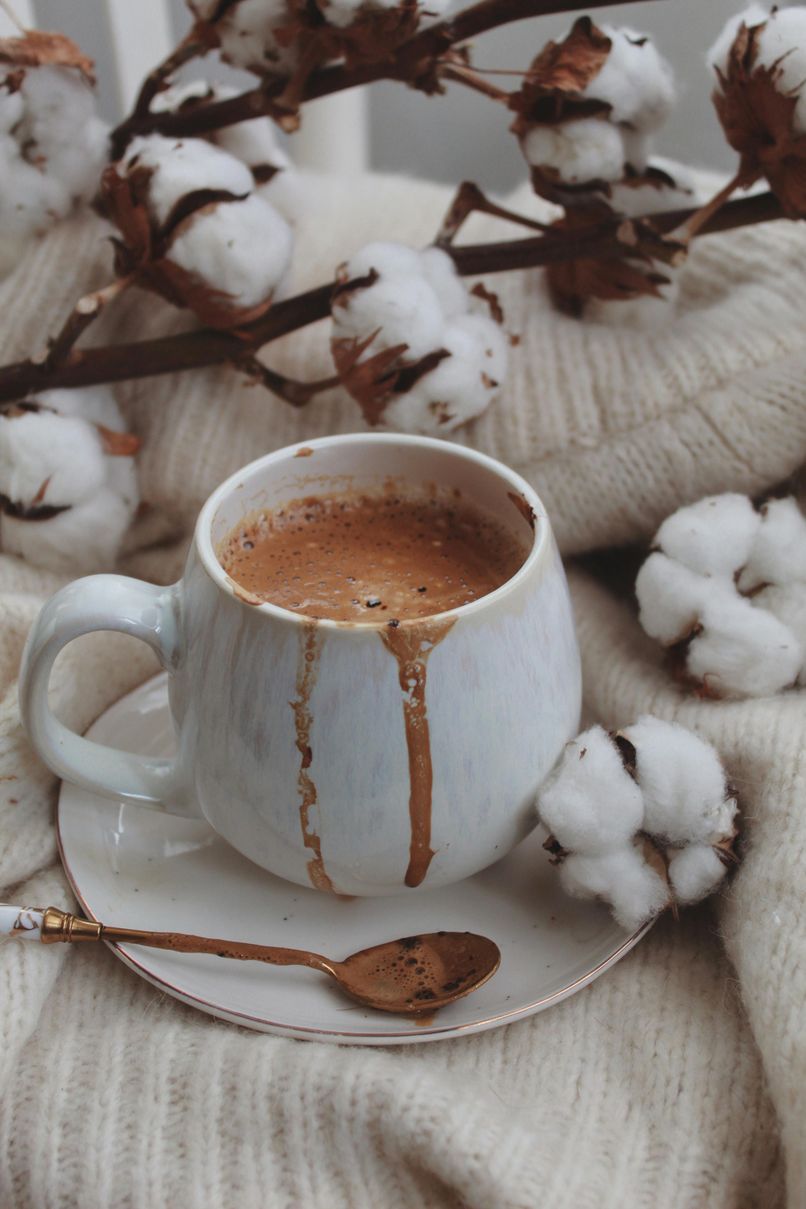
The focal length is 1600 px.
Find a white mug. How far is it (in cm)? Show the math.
Location: (338, 689)
Edges: (19, 694), (580, 689)
Span in the image = √((580 - 19)² + (694 - 689)²) = 561 px
Actual span ≈ 12.6 cm
Distance from the camera = focal length × actual span / span in the image = 1600 × 12.6 / 561 = 35.9 cm
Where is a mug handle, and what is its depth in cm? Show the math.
Location: (36, 675)
Edges: (90, 576), (114, 796)
Span in the image = √((114 - 90)² + (796 - 576)²) = 221 px
Actual span ≈ 5.2 cm
Distance from the camera = focal length × actual span / span in the image = 1600 × 5.2 / 221 = 37.6 cm
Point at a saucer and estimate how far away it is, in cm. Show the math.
Location: (294, 915)
Edges: (62, 852), (593, 978)
Span in the image = √((593 - 62)² + (978 - 852)²) = 546 px
Actual span ≈ 13.2 cm
Distance from the camera = focal length × actual span / span in the image = 1600 × 13.2 / 546 = 38.7 cm
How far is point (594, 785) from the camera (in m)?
0.369
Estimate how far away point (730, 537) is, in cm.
42.8
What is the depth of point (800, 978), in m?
0.355
